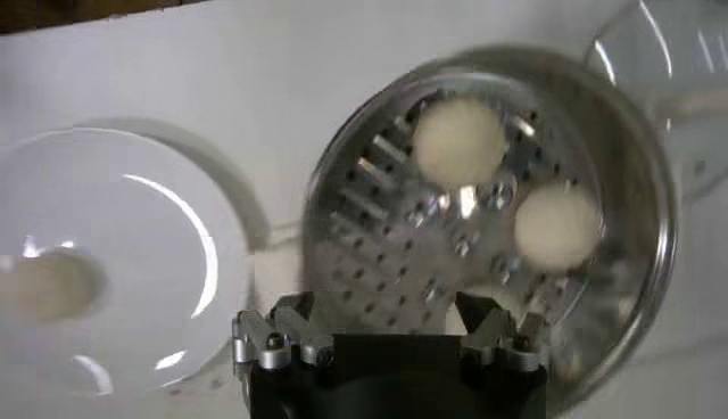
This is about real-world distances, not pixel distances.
- est. distance the spot at pixel 387,361 to the spot at pixel 361,62: 38.1 centimetres
- the spot at pixel 171,396–the spot at pixel 58,71 distance: 41.5 centimetres
- the spot at pixel 361,62 distance to camera: 44.5 centimetres
